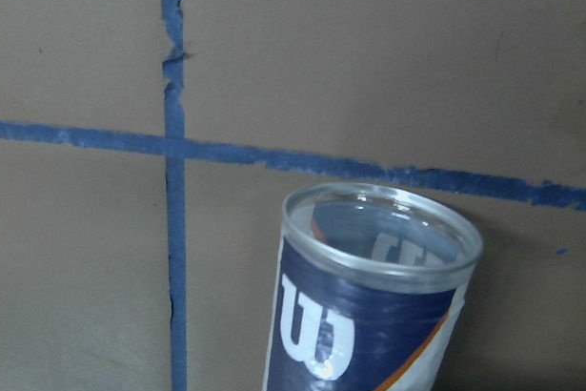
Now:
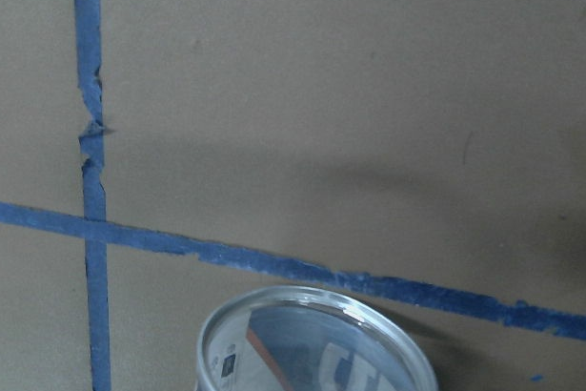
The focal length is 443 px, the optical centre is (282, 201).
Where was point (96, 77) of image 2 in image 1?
[178, 8]
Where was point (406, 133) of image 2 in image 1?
[445, 38]
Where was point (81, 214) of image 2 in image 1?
[162, 133]
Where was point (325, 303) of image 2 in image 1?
[377, 196]
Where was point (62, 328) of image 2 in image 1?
[143, 241]
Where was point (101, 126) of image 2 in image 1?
[182, 51]
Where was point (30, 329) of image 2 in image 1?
[114, 244]
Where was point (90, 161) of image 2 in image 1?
[171, 84]
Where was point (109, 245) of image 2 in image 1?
[186, 160]
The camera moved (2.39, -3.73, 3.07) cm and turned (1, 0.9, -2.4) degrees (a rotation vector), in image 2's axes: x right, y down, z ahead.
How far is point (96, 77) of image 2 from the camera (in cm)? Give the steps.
In image 1: (178, 8)
Lens distortion: small
Corrected for the turn = (178, 8) rotated by (-1, -0.9, 2.4) degrees = (179, 12)
Shift in x = 179 - 96 = 83 px
Pixels from centre = 179 - 282 = -103 px
Depth = (focal length * move right - pixels from centre * move ahead) / shift = (443 * 2.39 - (-103) * 3.07) / 83 = (1058.77 - (-316.21)) / 83 = 1374.98 / 83 = 16.6 cm
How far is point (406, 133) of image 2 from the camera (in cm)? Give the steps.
In image 1: (445, 38)
Lens distortion: small
Corrected for the turn = (445, 38) rotated by (-1, -0.9, 2.4) degrees = (443, 54)
Shift in y = 54 - 133 = -79 px
Pixels from centre = 54 - 201 = -147 px
Depth = (focal length * move down - pixels from centre * move ahead) / shift = (443 * (-3.73) - (-147) * 3.07) / (-79) = (-1652.39 - (-451.29)) / (-79) = -1201.1 / (-79) = 15.2 cm
